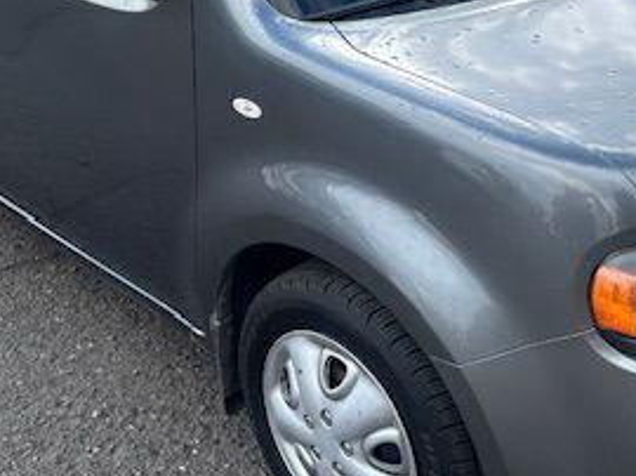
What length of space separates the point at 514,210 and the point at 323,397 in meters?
0.72

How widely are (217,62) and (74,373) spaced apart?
4.10 ft

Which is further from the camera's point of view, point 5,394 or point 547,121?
point 5,394

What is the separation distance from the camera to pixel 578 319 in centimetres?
191

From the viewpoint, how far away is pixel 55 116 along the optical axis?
2.96 meters

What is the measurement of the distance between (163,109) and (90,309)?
45.7 inches

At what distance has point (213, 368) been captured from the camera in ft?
10.6

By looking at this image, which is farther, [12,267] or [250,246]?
[12,267]

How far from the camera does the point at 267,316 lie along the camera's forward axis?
8.11ft

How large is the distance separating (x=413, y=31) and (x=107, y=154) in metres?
0.95

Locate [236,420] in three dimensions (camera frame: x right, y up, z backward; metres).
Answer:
(-0.21, -0.47, -3.04)

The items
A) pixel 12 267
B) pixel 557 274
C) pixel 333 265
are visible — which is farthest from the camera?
pixel 12 267

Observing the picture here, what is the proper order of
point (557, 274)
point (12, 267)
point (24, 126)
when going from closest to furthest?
point (557, 274)
point (24, 126)
point (12, 267)

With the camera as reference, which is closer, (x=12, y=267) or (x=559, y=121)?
(x=559, y=121)

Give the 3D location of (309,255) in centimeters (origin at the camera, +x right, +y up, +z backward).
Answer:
(-2, -3, -238)

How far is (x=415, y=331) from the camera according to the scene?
2.09m

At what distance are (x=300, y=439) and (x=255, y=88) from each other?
2.55 feet

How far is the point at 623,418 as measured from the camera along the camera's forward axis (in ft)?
6.24

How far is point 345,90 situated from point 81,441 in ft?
4.42

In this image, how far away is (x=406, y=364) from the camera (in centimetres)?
215

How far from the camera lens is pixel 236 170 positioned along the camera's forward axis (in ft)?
7.94

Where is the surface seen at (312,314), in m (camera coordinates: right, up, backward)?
(-0.01, -0.15, -2.34)

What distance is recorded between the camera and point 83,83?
2797mm
